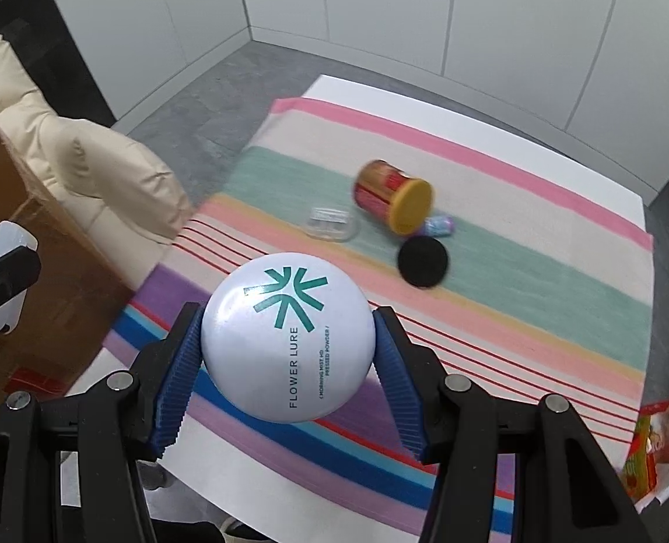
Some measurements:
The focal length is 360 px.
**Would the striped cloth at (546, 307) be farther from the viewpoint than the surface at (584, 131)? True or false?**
false

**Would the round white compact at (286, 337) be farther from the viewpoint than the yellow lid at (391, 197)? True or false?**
false

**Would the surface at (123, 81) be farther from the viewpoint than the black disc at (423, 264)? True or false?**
true

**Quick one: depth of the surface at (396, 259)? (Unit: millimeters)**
about 356 mm

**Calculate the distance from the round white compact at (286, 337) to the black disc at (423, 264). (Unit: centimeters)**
about 26.0 cm

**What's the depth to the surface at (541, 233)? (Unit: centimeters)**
about 36.4 cm

